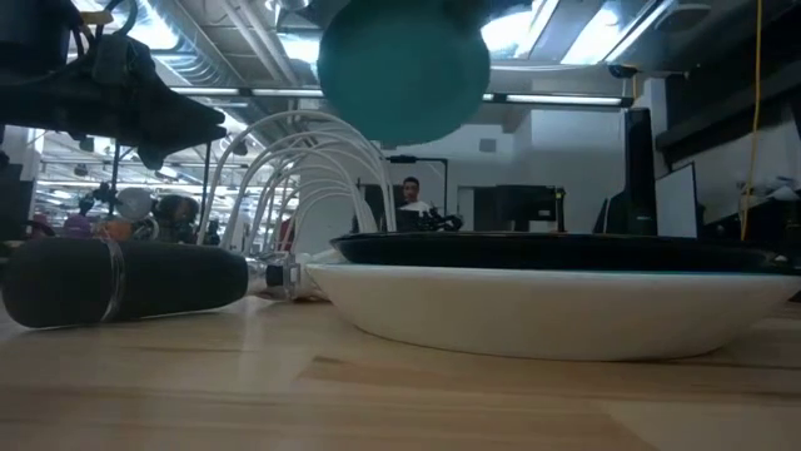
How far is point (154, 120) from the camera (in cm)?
40.3
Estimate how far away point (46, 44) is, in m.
0.400
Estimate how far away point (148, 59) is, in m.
0.460
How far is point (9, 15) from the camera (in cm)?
38.5
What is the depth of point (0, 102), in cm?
38.1
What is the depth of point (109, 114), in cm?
40.4
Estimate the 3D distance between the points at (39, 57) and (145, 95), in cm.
11.8
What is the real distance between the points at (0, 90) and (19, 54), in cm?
4.4
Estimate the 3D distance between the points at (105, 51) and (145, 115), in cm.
6.3
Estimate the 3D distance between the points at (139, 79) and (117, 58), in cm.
4.6
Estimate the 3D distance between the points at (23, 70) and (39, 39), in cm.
3.4
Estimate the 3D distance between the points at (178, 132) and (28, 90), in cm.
12.8
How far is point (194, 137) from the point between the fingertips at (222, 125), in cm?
3.5
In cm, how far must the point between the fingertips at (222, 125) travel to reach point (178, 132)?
5.1
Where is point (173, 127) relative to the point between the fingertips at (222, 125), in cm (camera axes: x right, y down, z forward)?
-3.3, 1.1, -3.9
